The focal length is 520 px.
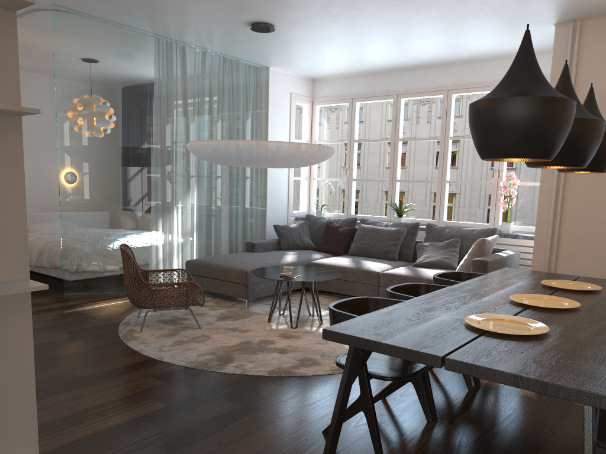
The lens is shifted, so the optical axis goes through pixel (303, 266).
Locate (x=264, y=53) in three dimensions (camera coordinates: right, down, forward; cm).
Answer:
(-45, -250, 613)

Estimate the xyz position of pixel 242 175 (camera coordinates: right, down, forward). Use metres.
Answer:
(-0.77, -1.16, 6.68)

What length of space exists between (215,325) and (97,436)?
6.87 ft

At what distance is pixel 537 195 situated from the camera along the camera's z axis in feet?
181

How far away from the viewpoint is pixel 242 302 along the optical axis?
561cm

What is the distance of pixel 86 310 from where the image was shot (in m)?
5.12

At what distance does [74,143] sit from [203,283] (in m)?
1.89

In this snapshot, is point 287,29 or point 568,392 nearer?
point 568,392

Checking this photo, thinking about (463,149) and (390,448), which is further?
(463,149)

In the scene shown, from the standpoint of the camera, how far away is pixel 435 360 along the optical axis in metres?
1.92

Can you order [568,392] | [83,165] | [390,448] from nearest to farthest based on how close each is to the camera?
[568,392] < [390,448] < [83,165]

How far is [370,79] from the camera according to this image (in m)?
7.01

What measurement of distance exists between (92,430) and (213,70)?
4.64m

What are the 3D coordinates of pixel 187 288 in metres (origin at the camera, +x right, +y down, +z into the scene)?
(-0.96, 0.19, 4.39)

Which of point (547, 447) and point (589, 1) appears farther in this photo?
point (589, 1)

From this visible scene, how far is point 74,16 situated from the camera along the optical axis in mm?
4770

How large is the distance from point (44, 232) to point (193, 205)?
2103 millimetres

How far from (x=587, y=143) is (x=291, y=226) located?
463 cm

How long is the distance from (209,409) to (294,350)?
1.19m

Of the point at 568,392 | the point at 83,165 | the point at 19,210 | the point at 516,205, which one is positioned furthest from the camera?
the point at 516,205

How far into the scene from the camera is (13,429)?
1.06m

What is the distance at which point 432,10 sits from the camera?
4.48 metres

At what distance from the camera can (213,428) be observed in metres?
2.75
